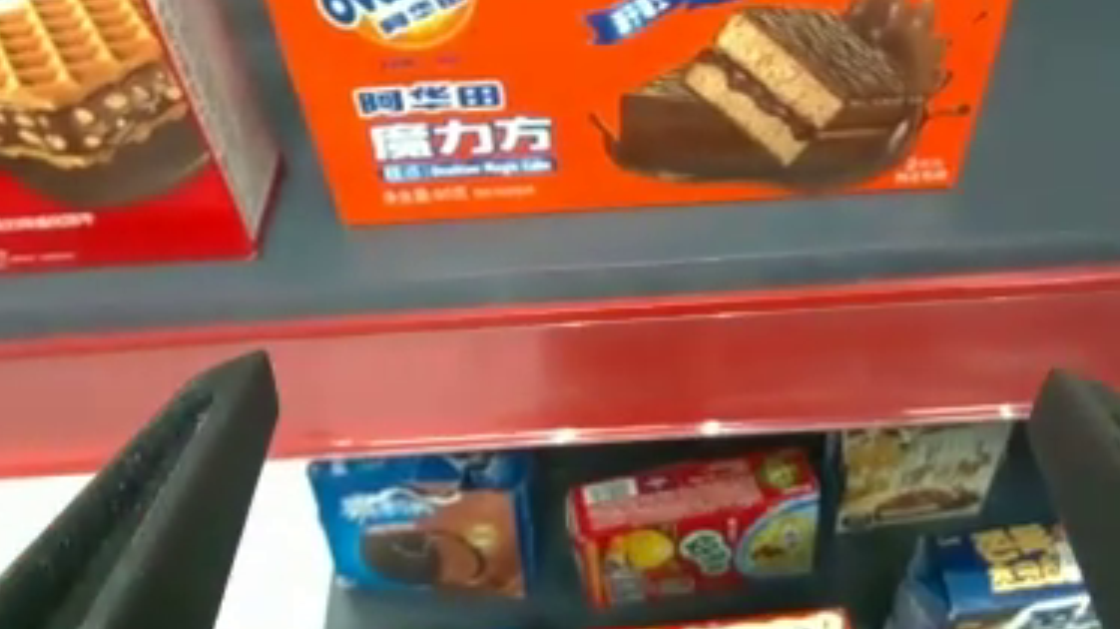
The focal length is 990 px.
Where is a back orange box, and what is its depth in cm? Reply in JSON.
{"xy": [606, 52], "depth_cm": 22.9}
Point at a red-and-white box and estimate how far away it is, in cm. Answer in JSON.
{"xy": [13, 79], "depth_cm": 22.0}
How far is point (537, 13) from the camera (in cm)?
22.1
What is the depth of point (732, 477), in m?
0.563
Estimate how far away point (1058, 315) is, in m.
0.255
